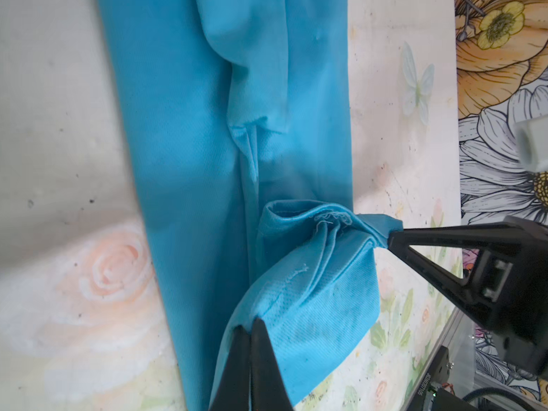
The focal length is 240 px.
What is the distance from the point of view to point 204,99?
5.19 inches

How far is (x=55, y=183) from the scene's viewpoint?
3.98 inches

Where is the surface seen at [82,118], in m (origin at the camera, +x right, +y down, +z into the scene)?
(-0.092, -0.039, 0.105)

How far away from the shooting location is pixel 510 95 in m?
0.474

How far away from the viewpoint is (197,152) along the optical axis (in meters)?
0.135

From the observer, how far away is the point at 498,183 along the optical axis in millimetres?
532

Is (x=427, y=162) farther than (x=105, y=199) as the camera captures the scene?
Yes

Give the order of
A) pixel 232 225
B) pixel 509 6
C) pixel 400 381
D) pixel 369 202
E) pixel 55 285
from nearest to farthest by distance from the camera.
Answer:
1. pixel 55 285
2. pixel 232 225
3. pixel 369 202
4. pixel 400 381
5. pixel 509 6

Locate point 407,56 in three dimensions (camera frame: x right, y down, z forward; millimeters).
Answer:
(168, -178, 320)

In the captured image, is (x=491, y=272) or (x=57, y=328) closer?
(x=57, y=328)

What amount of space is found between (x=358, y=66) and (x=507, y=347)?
0.238 metres

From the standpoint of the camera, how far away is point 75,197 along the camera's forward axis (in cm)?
10.6

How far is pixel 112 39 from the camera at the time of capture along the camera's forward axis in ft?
0.353

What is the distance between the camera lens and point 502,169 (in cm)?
51.9

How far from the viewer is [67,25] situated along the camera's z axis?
0.099 metres

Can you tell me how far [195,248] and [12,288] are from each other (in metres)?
0.082

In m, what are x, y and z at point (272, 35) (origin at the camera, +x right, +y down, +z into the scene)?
(-0.002, -0.093, 0.138)

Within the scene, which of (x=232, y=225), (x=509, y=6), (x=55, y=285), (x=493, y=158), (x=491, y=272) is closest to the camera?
(x=55, y=285)

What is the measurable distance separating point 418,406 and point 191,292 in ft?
1.535

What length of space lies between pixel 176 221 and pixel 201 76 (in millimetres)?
78

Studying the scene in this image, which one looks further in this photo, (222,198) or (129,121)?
(222,198)

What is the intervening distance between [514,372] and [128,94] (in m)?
0.945

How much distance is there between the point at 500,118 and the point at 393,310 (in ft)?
1.374
